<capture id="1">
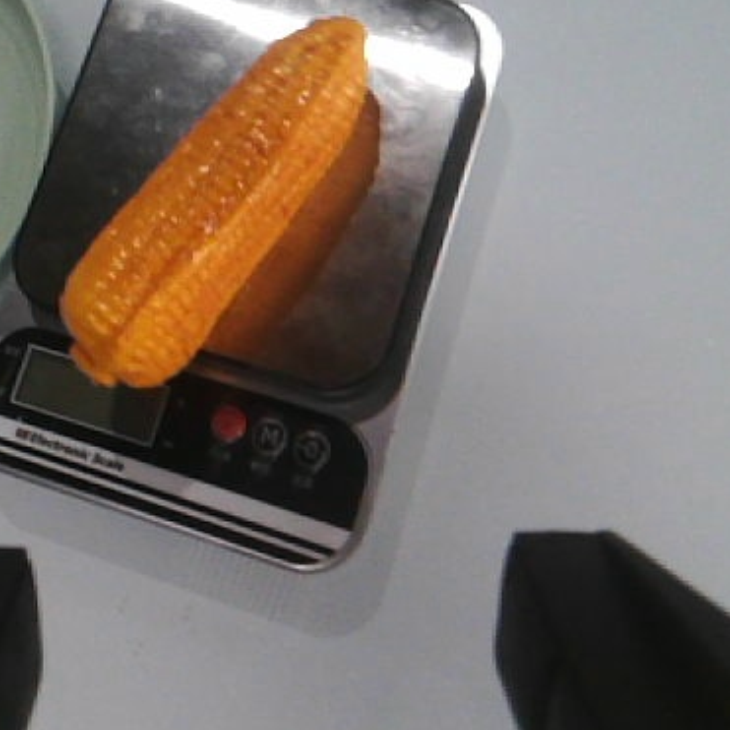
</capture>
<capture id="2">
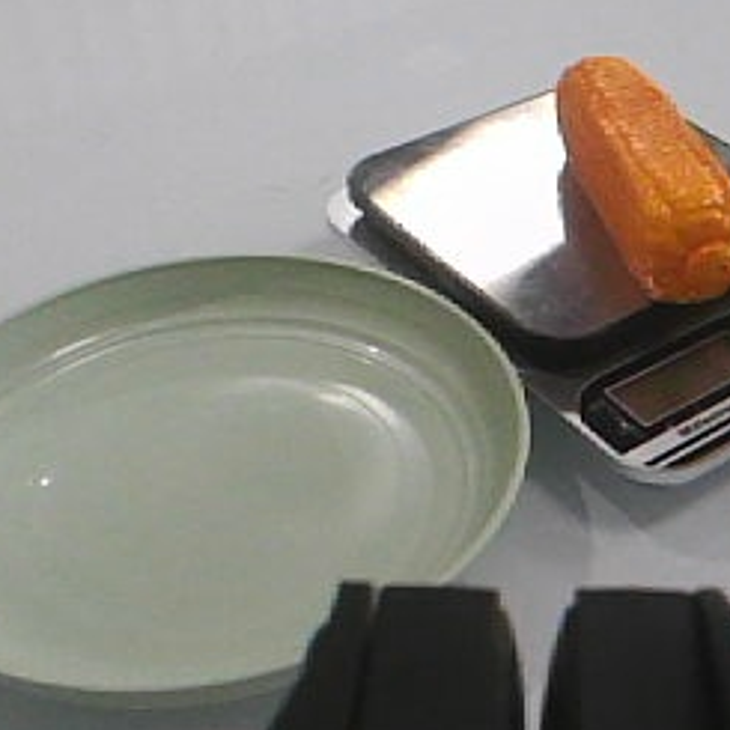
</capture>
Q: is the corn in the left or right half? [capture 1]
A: Left.
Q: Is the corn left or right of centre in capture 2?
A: Right.
